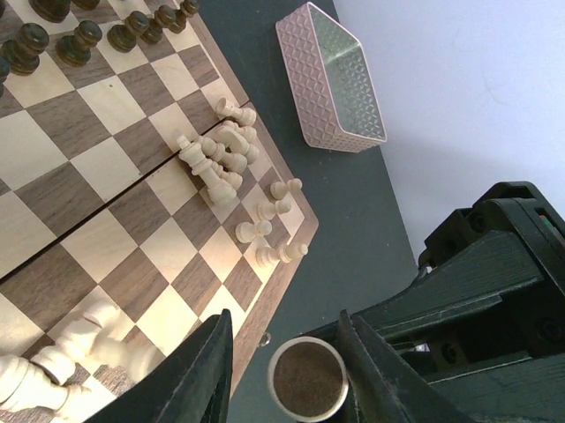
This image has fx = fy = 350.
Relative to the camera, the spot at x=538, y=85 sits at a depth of 56.2 centimeters.
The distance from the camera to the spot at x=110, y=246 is 18.4 centimeters.
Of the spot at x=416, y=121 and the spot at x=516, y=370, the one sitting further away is the spot at x=416, y=121.
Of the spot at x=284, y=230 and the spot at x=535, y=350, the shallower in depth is the spot at x=535, y=350.
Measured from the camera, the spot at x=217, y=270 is 24.1 centimeters away.
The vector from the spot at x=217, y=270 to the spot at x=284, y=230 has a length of 9.0 centimeters.
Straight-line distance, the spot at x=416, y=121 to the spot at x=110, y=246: 62.8 centimeters.
